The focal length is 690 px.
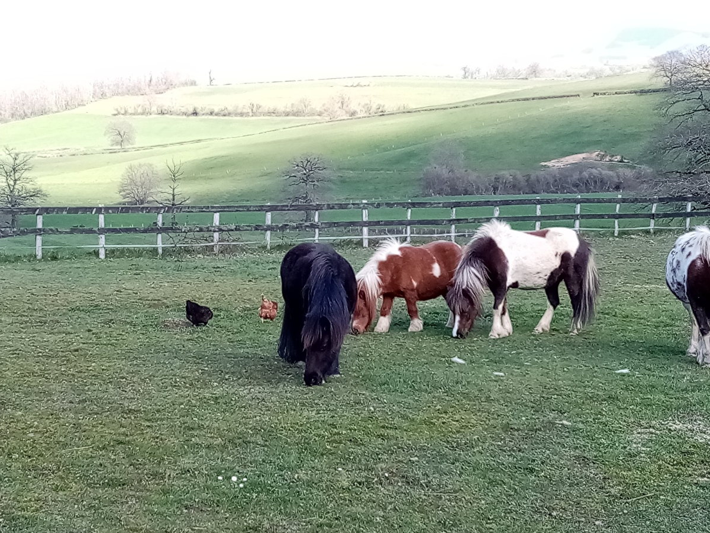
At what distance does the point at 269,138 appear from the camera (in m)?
54.3

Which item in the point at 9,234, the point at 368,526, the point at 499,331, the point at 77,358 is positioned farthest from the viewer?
the point at 9,234

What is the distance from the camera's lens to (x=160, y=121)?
5933cm

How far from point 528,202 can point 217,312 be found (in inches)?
426

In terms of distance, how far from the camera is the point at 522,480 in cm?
413

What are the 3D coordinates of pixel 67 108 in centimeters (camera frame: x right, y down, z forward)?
(-2663, -1466, 6265)

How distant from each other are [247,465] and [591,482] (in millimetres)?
2038

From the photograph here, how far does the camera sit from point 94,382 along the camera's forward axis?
19.1 feet

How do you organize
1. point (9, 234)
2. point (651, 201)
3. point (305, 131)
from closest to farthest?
point (9, 234), point (651, 201), point (305, 131)

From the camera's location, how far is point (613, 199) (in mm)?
19184

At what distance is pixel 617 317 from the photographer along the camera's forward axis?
8.87 meters

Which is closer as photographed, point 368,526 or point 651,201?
point 368,526

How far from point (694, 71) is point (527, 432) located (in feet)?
72.6

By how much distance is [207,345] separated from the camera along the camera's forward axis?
7.22 m

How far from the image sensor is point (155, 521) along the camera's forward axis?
350cm

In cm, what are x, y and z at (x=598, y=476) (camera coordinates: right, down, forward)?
(144, 124, 423)

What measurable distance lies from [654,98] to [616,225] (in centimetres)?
3571

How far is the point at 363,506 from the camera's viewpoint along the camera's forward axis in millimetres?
3748

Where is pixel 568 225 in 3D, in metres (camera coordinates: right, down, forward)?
(8.84, -1.71, 29.54)

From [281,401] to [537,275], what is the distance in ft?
12.5

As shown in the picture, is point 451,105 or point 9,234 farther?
point 451,105

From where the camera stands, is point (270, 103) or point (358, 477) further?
point (270, 103)

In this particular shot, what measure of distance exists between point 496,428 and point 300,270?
226cm
